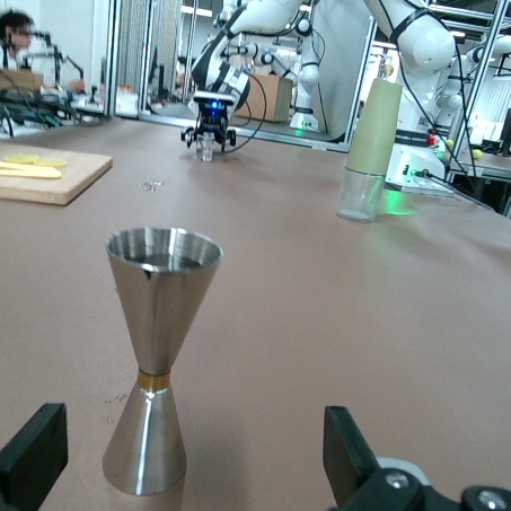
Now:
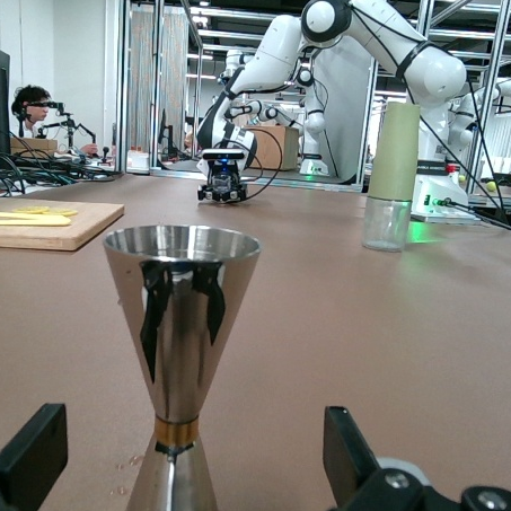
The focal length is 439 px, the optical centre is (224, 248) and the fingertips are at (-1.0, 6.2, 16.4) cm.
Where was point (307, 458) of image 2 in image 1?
[256, 403]
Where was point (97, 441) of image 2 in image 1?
[90, 381]
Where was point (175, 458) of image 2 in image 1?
[152, 399]
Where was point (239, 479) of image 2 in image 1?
[200, 416]
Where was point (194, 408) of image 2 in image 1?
[167, 364]
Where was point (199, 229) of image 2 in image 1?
[178, 233]
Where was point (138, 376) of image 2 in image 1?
[123, 330]
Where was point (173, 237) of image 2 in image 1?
[157, 238]
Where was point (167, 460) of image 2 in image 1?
[146, 400]
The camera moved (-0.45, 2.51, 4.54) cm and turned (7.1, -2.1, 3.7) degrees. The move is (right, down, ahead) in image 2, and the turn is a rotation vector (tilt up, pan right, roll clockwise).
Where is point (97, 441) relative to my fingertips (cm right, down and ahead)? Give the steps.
In image 1: (90, 381)
Lens distortion: small
With the camera's turn undone = (90, 381) rotated by (-7.1, 2.1, -3.7) degrees = (112, 450)
Parallax in x = 112 - 97 = 15 px
Pixels from centre = 112 - 224 = -112 px
Depth = (focal length * move right - pixels from centre * move ahead) / parallax = (439 * (-0.45) - (-112) * 4.54) / 15 = (-197.55 - (-508.48)) / 15 = 310.93 / 15 = 20.7 cm
Right of the camera = (x - centre x) * depth / focal length = (97 - 224) * 20.7 / 439 = -6.0 cm
Down from the camera = (y - centre y) * depth / focal length = (441 - 248) * 20.7 / 439 = 9.1 cm
From the fingertips = (right, down, depth) - fingertips = (-6.0, 9.1, 20.7) - (-1.0, 6.2, 16.4) = (-5.0, 2.9, 4.3) cm
Between the fingers? no
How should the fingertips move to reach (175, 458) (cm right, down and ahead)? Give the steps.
In image 1: (152, 399)
Lens distortion: small
With the camera's turn undone = (152, 399) rotated by (-7.1, 2.1, -3.7) degrees = (177, 466)
Parallax in y = 466 - 458 = 8 px, too small to triangulate
Estimated depth: about 14.7 cm
Right of the camera = (x - centre x) * depth / focal length = (175 - 224) * 14.7 / 439 = -1.6 cm
Down from the camera = (y - centre y) * depth / focal length = (458 - 248) * 14.7 / 439 = 7.0 cm
From the fingertips = (right, down, depth) - fingertips = (-1.6, 7.0, 14.7) - (-1.0, 6.2, 16.4) = (-0.6, 0.8, -1.7) cm
Between the fingers? yes
